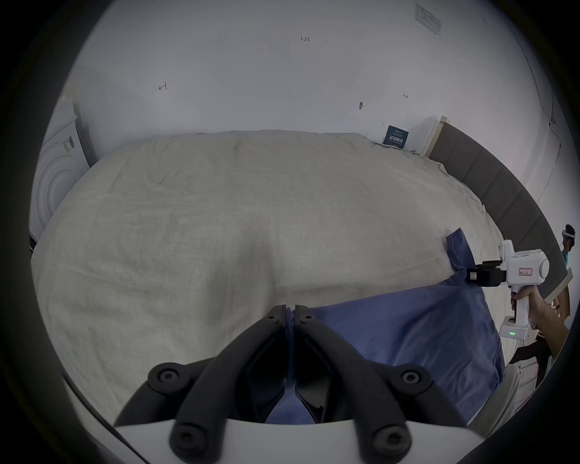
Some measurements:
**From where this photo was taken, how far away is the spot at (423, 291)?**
Looks like 204 mm.

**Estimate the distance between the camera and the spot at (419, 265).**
I'd say 277 mm.

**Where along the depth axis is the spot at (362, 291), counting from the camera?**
It's roughly 234 mm from the lens.

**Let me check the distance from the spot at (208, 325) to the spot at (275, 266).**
125 mm

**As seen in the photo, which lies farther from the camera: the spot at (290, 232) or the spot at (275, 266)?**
It would be the spot at (290, 232).

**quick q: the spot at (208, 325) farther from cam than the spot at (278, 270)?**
No

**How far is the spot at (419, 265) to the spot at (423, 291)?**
About 92 mm apart.

